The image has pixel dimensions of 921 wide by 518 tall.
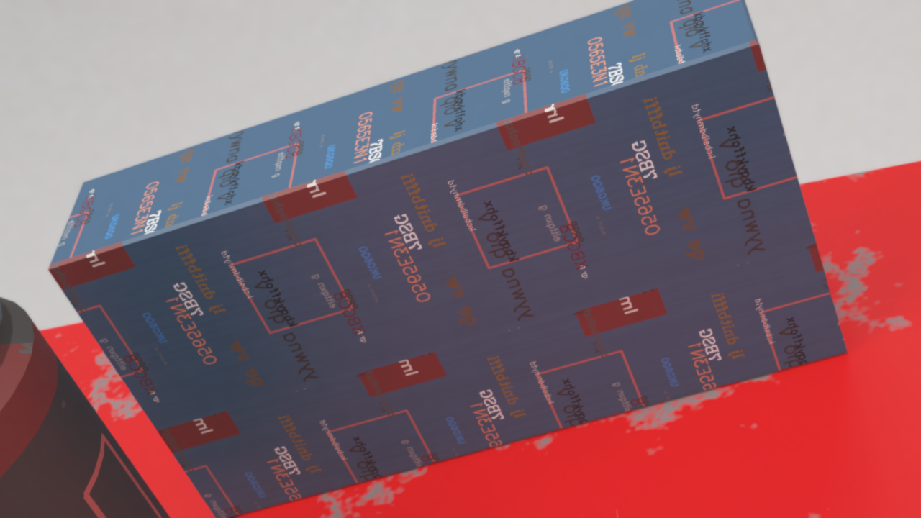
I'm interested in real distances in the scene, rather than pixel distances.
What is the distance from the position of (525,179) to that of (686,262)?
4.5cm

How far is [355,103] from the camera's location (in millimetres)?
351

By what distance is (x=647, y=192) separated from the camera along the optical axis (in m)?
0.328

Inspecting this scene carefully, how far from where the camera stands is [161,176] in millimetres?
358

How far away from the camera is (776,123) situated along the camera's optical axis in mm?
317

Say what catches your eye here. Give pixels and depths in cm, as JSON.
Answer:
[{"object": "box", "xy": [458, 257], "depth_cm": 34.0}]

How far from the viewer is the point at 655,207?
33.1cm

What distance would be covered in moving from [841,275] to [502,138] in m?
0.112

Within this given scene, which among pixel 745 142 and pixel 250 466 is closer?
pixel 745 142

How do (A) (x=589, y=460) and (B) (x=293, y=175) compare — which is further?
(A) (x=589, y=460)

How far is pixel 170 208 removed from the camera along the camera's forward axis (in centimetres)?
34.3

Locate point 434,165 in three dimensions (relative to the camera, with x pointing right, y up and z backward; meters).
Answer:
(-0.006, 0.021, -0.325)

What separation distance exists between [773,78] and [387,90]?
52.49 inches

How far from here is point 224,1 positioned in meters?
2.415

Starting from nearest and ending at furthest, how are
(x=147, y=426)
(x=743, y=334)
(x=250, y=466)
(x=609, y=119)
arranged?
(x=609, y=119) → (x=743, y=334) → (x=250, y=466) → (x=147, y=426)

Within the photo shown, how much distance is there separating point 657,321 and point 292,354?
3.54 inches

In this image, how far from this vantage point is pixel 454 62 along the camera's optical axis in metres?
0.349

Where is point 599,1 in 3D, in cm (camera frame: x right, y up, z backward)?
(18.4, 34.1, -192.1)
